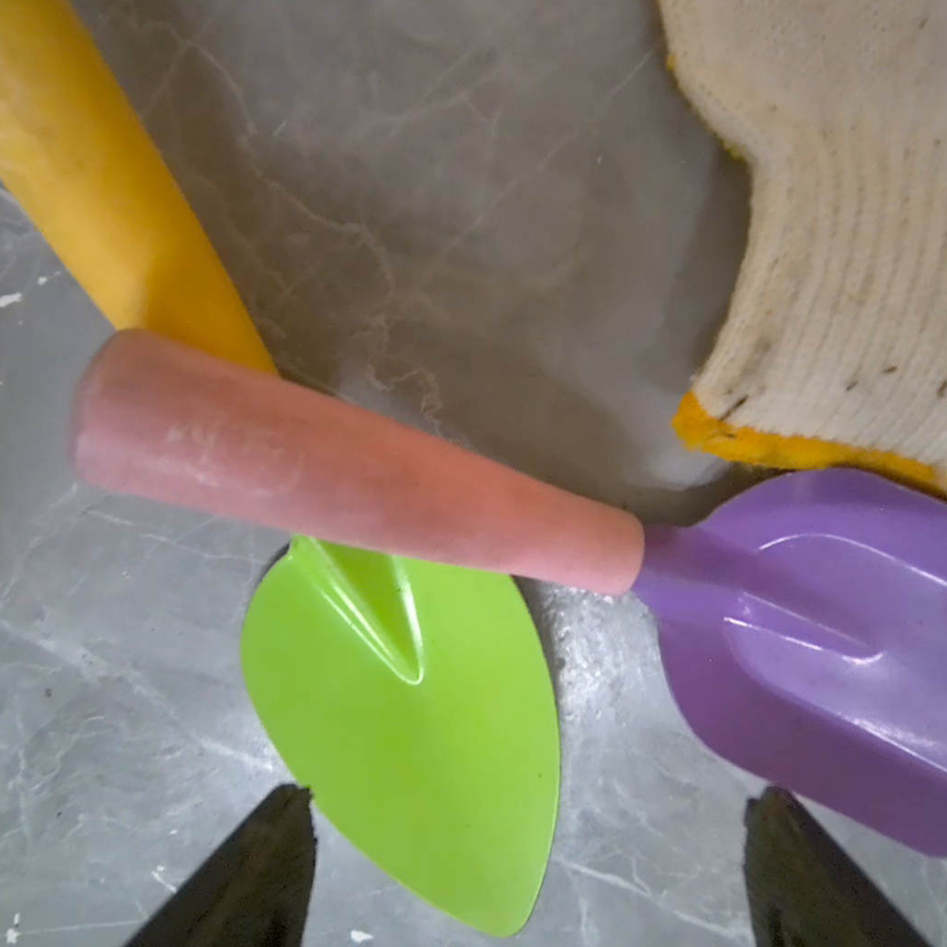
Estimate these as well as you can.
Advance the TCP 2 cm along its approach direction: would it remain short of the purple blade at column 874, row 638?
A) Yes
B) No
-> A) Yes
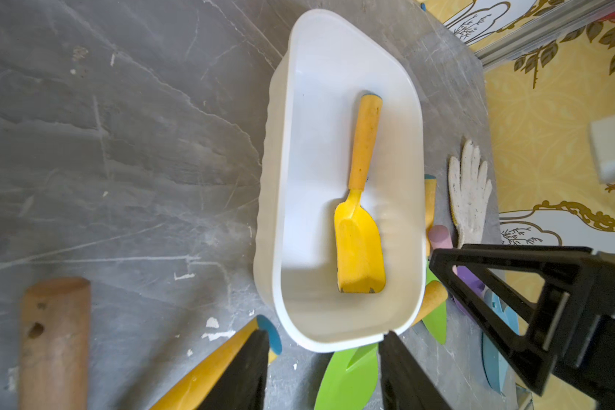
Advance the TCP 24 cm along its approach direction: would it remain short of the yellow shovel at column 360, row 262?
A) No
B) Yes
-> A) No
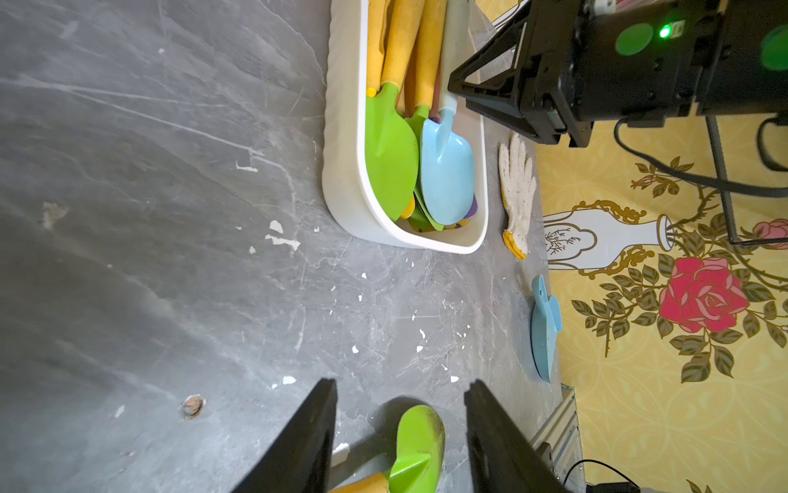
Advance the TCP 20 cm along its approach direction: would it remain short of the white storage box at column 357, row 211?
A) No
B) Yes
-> A) No
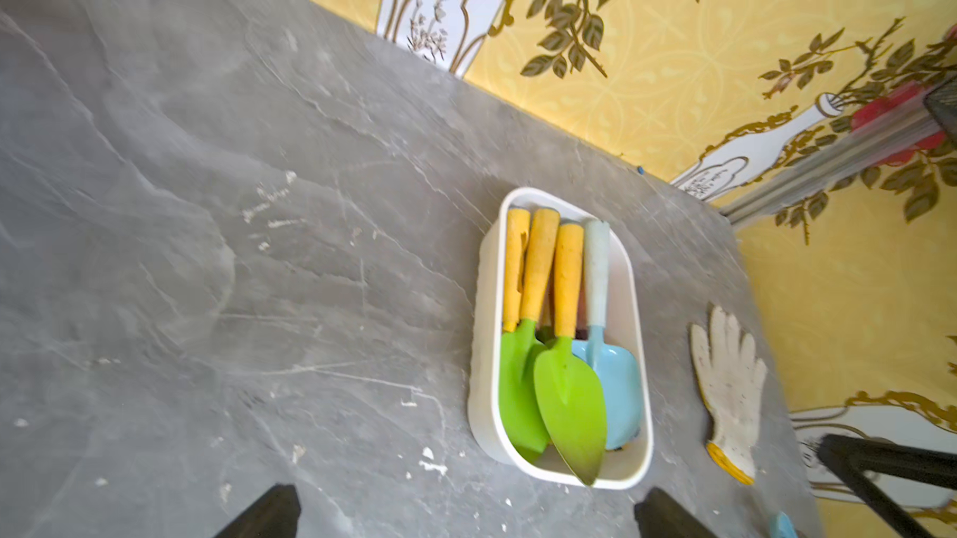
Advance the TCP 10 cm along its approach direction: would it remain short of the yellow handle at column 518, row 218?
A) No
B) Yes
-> B) Yes
